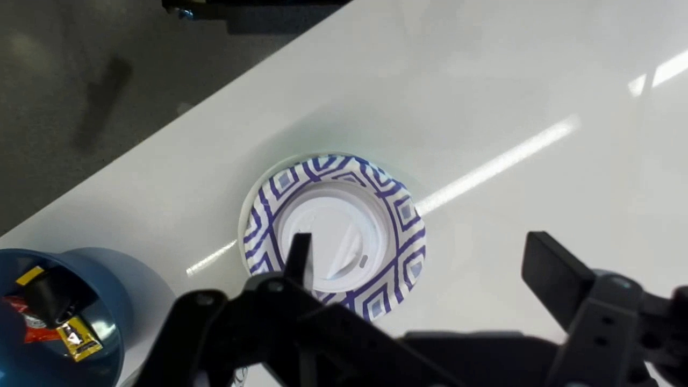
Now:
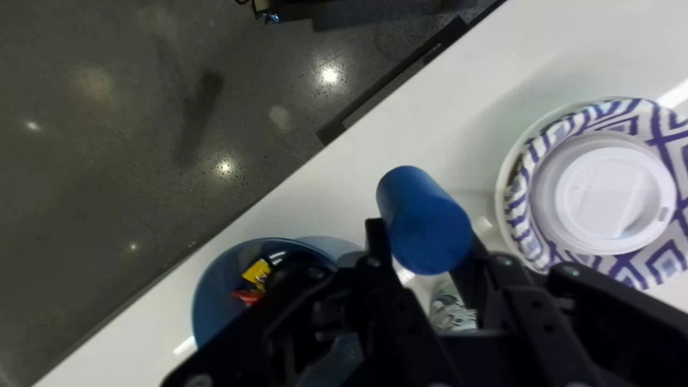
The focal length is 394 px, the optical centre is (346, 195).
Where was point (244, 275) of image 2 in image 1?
[18, 280]
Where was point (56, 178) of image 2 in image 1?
out of view
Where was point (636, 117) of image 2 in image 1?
[352, 172]
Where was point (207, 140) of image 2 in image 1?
[109, 128]
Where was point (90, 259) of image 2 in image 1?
out of view
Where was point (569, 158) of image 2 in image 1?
[299, 202]
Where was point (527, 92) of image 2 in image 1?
[295, 135]
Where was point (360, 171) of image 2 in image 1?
[144, 189]
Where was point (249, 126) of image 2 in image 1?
[155, 118]
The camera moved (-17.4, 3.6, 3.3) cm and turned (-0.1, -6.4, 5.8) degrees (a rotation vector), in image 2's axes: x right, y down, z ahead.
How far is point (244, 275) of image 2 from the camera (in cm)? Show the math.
In image 1: (18, 280)
Lens distortion: small
Without the rotation = (18, 280) rotated by (0.1, 6.4, -5.8) degrees = (96, 301)
Shift in x = 96 − 244 = -148 px
Pixels from centre = 96 − 346 = -250 px
Depth = (focal length × move right − pixels from centre × move ahead) / shift = (394 × (-17.4) − (-250) × 3.3) / (-148) = (-6855.6 − (-825)) / (-148) = -6030.6 / (-148) = 40.7 cm
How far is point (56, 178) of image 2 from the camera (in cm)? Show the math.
In image 1: out of view, so can't triangulate
Estimated depth ≈ 147.7 cm
